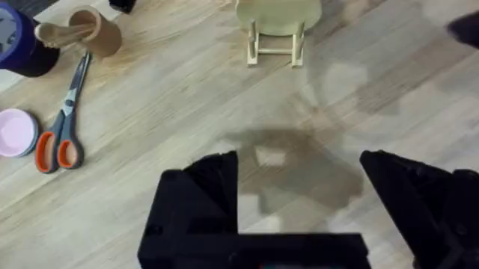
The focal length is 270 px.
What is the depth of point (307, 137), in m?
0.41
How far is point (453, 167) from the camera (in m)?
0.38
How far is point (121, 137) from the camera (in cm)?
44.3
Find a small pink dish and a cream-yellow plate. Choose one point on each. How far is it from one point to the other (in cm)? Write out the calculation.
Small pink dish: at (16, 131), depth ≈ 45.2 cm
Cream-yellow plate: at (278, 13), depth ≈ 39.8 cm
Offset in the image plane ≈ 46.0 cm
Depth offset = 45.2 - 39.8 = 5.4 cm
Total distance = √(offset in the image plane² + depth offset²) = √(46.0² + 5.4²) = 46.3 cm
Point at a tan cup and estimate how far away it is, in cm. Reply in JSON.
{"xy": [89, 31], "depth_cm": 40.8}
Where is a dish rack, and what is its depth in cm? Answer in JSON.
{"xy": [277, 37], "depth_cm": 43.1}
